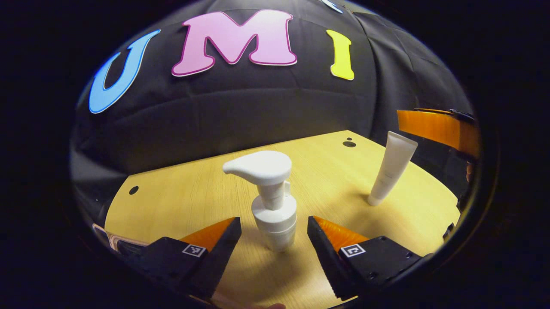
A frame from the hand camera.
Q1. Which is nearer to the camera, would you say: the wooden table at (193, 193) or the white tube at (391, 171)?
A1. the white tube

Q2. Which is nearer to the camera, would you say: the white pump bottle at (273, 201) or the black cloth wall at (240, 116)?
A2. the white pump bottle

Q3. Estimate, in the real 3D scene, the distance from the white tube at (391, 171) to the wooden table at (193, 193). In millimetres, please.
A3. 453 millimetres

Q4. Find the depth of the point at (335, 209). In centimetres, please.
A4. 25.4 centimetres

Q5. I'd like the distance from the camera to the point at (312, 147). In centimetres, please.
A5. 50.1 centimetres

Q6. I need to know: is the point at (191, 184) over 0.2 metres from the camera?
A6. yes

